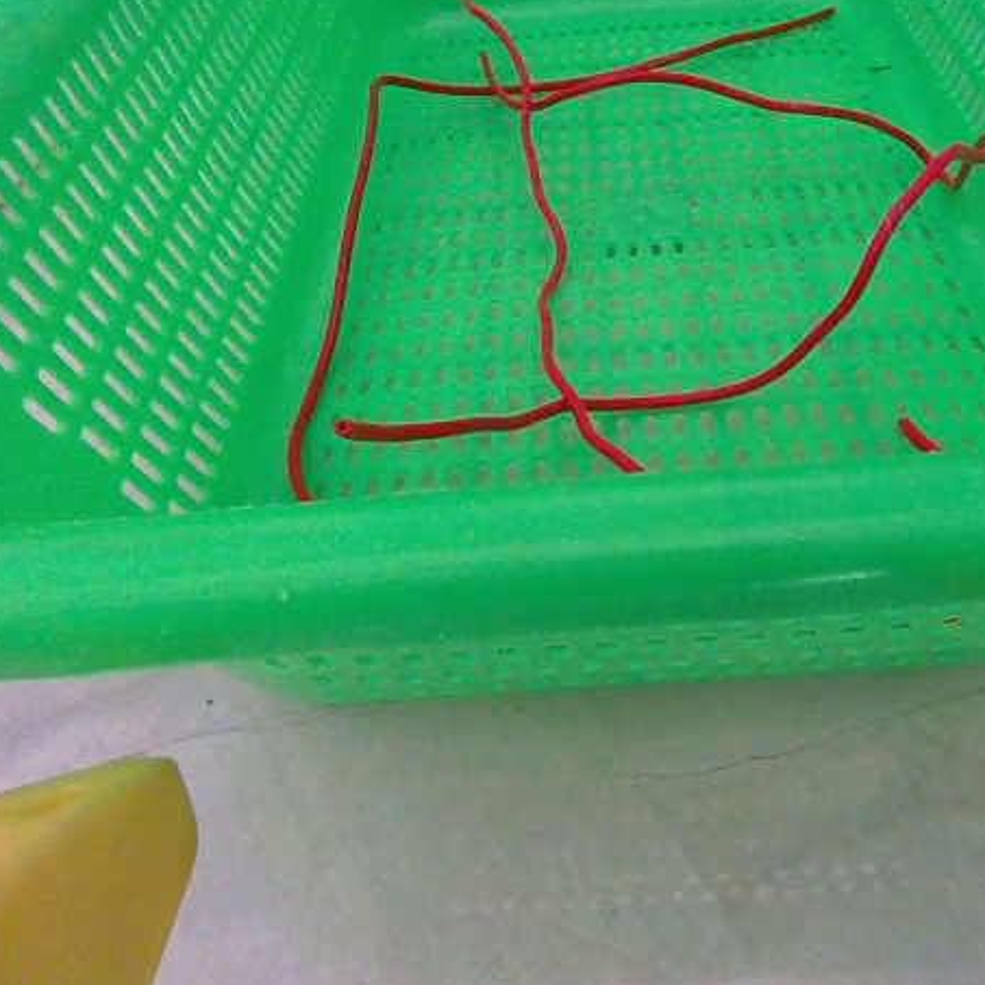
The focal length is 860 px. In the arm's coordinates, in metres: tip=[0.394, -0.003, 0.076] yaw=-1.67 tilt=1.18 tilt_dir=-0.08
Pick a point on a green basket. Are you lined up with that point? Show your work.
Green basket: pixel (142, 120)
Where the gripper would land if lowered vertically: (635, 943)
Error right in the picture ≈ -0.103 m
Error up in the picture ≈ 0.147 m
Picture right, in the arm's axes = (cos(yaw), sin(yaw)) = (cos(-1.67), sin(-1.67)) = (-0.099, -0.995)
Picture up, in the arm's axes = (-sin(yaw), cos(yaw)) = (0.995, -0.099)
Move = error right * picture right + error up * picture up = -0.103 * (-0.099, -0.995) + 0.147 * (0.995, -0.099) = (0.156, 0.088) m
New position = tip + move = (0.394, -0.003) + (0.156, 0.088) = (0.550, 0.085) m
Distance to move = sqrt(0.156^2 + 0.088^2) = 0.179 m
Lined up (within 0.02 m)? 0.179 >= 0.02, so no
